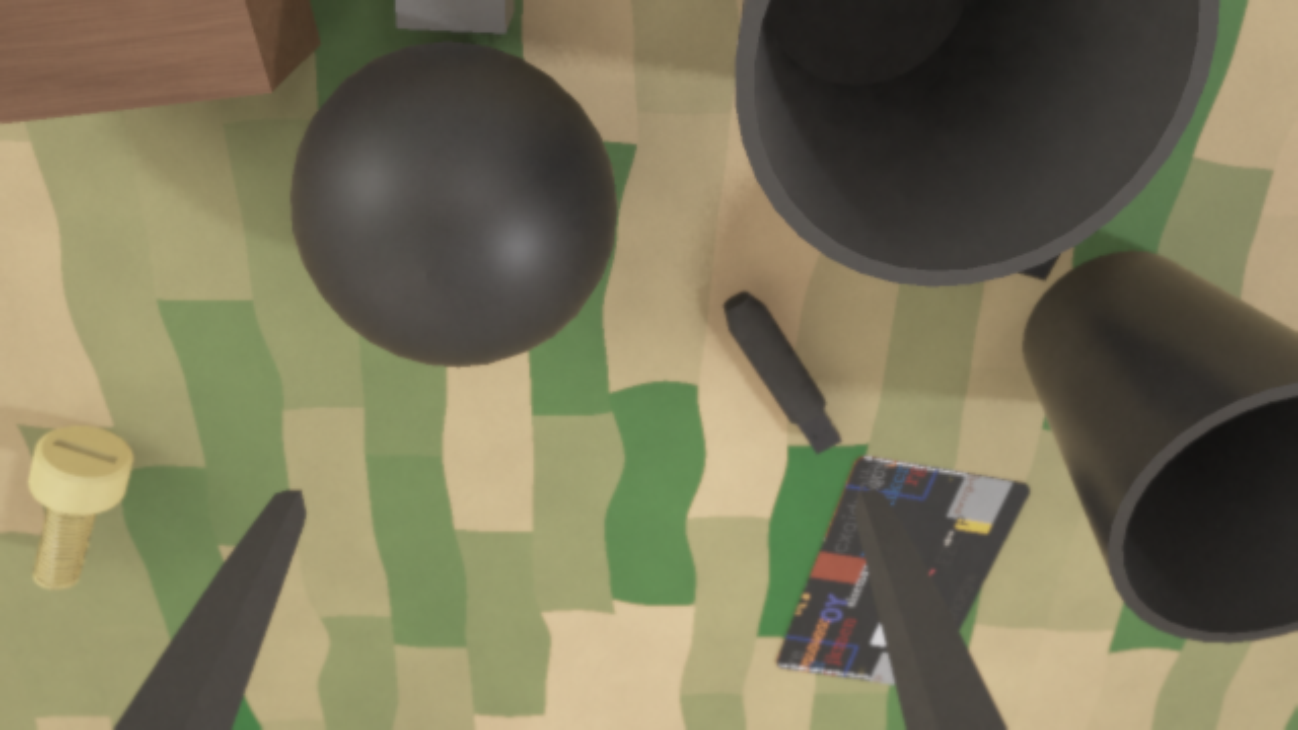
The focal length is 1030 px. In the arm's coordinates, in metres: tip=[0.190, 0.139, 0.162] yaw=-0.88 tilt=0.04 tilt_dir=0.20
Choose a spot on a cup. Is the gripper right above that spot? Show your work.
Cup: pixel (962, 122)
Spot straight below the gripper: (590, 267)
Offset right in the picture ≈ 0.077 m
Offset up in the picture ≈ 0.024 m
Picture right, in the arm's axes = (cos(yaw), sin(yaw)) = (cos(-0.88), sin(-0.88)) = (0.637, -0.771)
Picture up, in the arm's axes = (-sin(yaw), cos(yaw)) = (0.771, 0.637)
Move = offset right · picture right + offset up · picture up = 0.077 · (0.637, -0.771) + 0.024 · (0.771, 0.637) = (0.068, -0.044) m
Goal = tip + move = (0.190, 0.139) + (0.068, -0.044) = (0.258, 0.095) m
Distance to move = √(0.068² + (-0.044)²) = 0.081 m
Lined up (within 0.02 m)? 0.081 ≥ 0.02, so no
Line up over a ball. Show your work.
Ball: pixel (453, 203)
Spot straight below the gripper: (590, 267)
Offset right in the picture ≈ -0.023 m
Offset up in the picture ≈ 0.019 m
Picture right, in the arm's axes = (cos(yaw), sin(yaw)) = (cos(-0.88), sin(-0.88)) = (0.637, -0.771)
Picture up, in the arm's axes = (-sin(yaw), cos(yaw)) = (0.771, 0.637)
Move = offset right · picture right + offset up · picture up = -0.023 · (0.637, -0.771) + 0.019 · (0.771, 0.637) = (0.000, 0.030) m
Goal = tip + move = (0.190, 0.139) + (0.000, 0.030) = (0.190, 0.169) m
Distance to move = √(0.000² + 0.030²) = 0.030 m
Lined up before moving (within 0.02 m)? 0.030 ≥ 0.02, so no
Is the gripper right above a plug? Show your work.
Plug: pixel (779, 370)
Spot straight below the gripper: (590, 267)
Offset right in the picture ≈ 0.048 m
Offset up in the picture ≈ -0.049 m
Picture right, in the arm's axes = (cos(yaw), sin(yaw)) = (cos(-0.88), sin(-0.88)) = (0.637, -0.771)
Picture up, in the arm's axes = (-sin(yaw), cos(yaw)) = (0.771, 0.637)
Move = offset right · picture right + offset up · picture up = 0.048 · (0.637, -0.771) + (-0.049) · (0.771, 0.637) = (-0.007, -0.068) m
Goal = tip + move = (0.190, 0.139) + (-0.007, -0.068) = (0.183, 0.071) m
Distance to move = √((-0.007)² + (-0.068)²) = 0.068 m
Lined up (within 0.02 m)? 0.068 ≥ 0.02, so no
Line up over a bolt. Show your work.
Bolt: pixel (74, 493)
Spot straight below the gripper: (590, 267)
Offset right in the picture ≈ -0.134 m
Offset up in the picture ≈ -0.075 m
Picture right, in the arm's axes = (cos(yaw), sin(yaw)) = (cos(-0.88), sin(-0.88)) = (0.637, -0.771)
Picture up, in the arm's axes = (-sin(yaw), cos(yaw)) = (0.771, 0.637)
Move = offset right · picture right + offset up · picture up = -0.134 · (0.637, -0.771) + (-0.075) · (0.771, 0.637) = (-0.143, 0.056) m
Goal = tip + move = (0.190, 0.139) + (-0.143, 0.056) = (0.047, 0.195) m
Distance to move = √((-0.143)² + 0.056²) = 0.154 m
Lined up before moving (within 0.02 m)? 0.154 ≥ 0.02, so no
